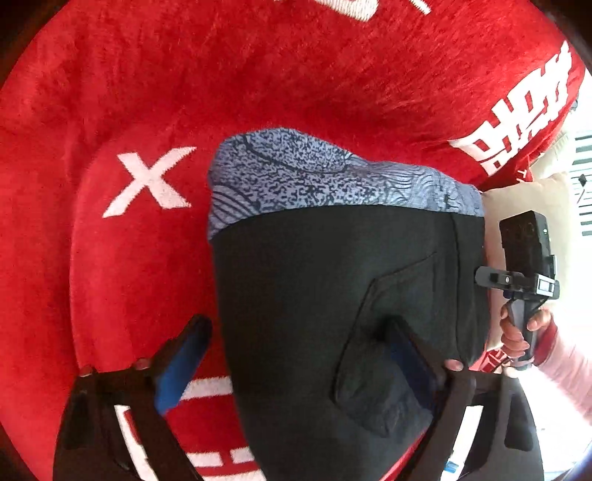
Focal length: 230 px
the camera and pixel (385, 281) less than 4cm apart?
no
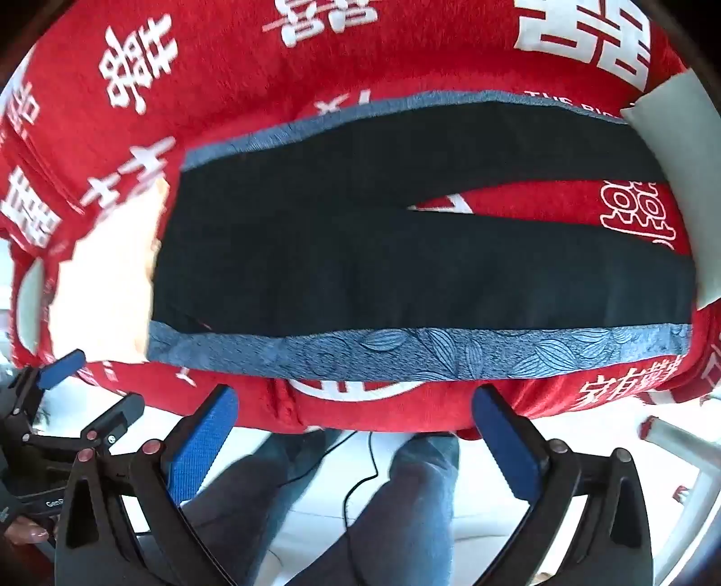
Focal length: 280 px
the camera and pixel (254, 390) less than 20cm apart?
no
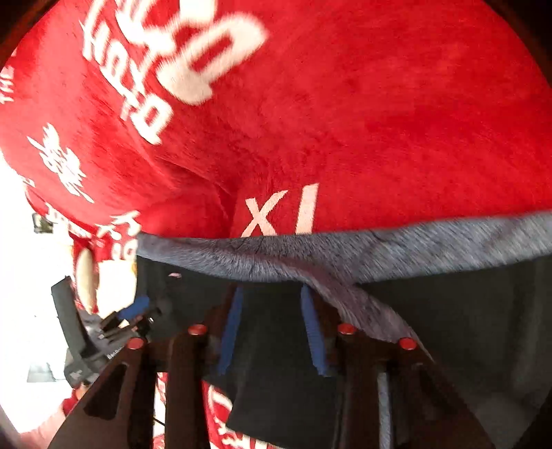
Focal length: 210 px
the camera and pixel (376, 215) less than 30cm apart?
yes
